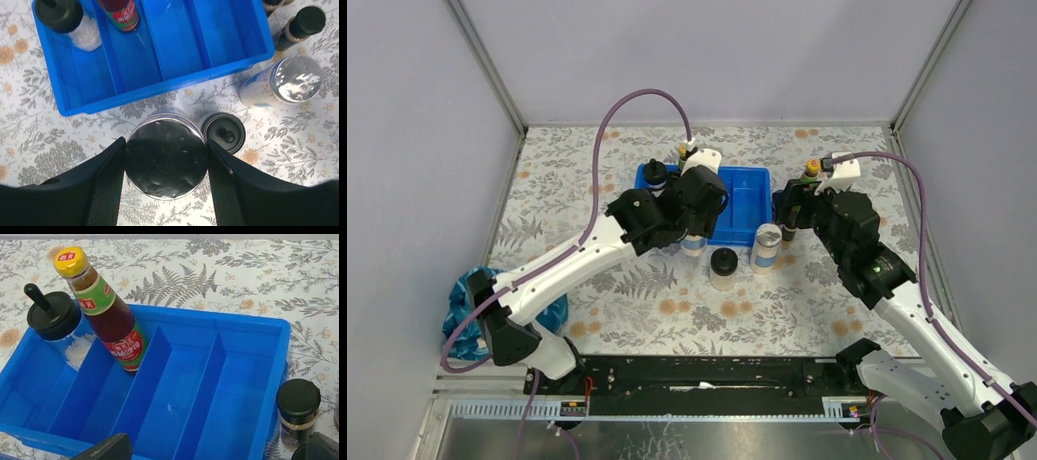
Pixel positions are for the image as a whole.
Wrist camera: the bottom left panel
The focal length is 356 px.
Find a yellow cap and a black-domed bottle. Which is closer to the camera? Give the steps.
Yellow cap: pixel (71, 262), depth ≈ 34.4 cm
Black-domed bottle: pixel (54, 319), depth ≈ 43.3 cm
Depths: 34.4 < 43.3
Closer to the camera: yellow cap
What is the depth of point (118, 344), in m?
0.434
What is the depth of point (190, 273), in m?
0.587
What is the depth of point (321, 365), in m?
0.461
